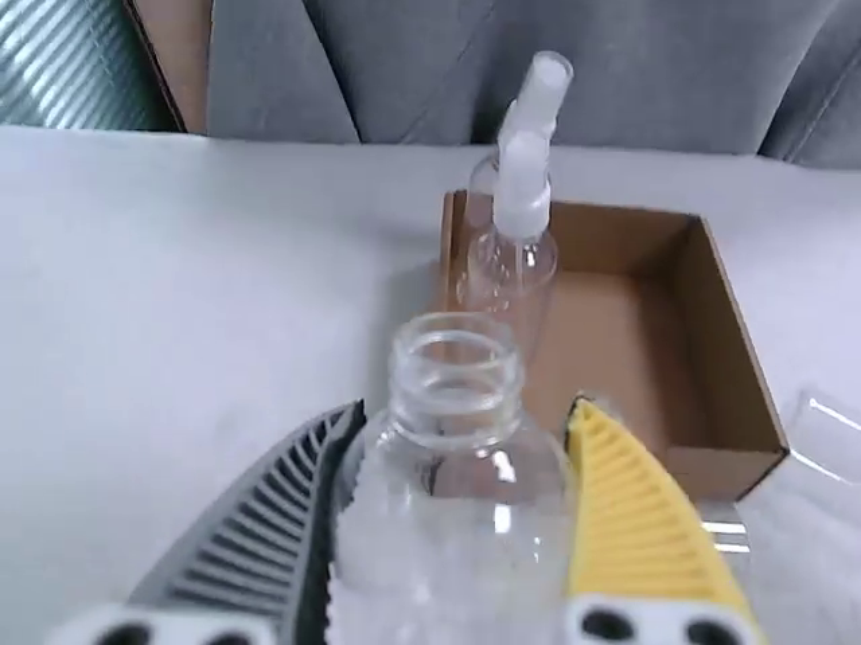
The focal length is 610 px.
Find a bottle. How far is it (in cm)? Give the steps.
Position in the image: (455, 520)
Edge pixels: (338, 475), (574, 487)
Size in pixels = √((574 − 338)² + (487 − 475)²) = 236 px
Real size ≈ 4.2 cm
Distance from the camera = focal length × real size ÷ size in pixels = 610 × 4.2 ÷ 236 = 10.9 cm
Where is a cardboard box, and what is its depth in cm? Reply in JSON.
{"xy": [643, 328], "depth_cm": 36.6}
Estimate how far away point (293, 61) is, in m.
0.403
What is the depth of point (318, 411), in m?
0.315
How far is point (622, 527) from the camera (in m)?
0.095
